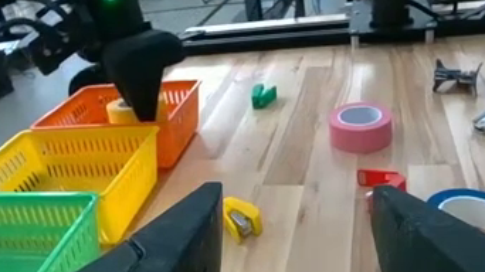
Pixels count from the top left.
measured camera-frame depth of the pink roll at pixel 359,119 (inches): 18.2
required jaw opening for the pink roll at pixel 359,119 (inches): 2.3
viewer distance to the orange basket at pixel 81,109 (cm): 53.2
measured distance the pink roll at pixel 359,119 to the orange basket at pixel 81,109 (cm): 31.5
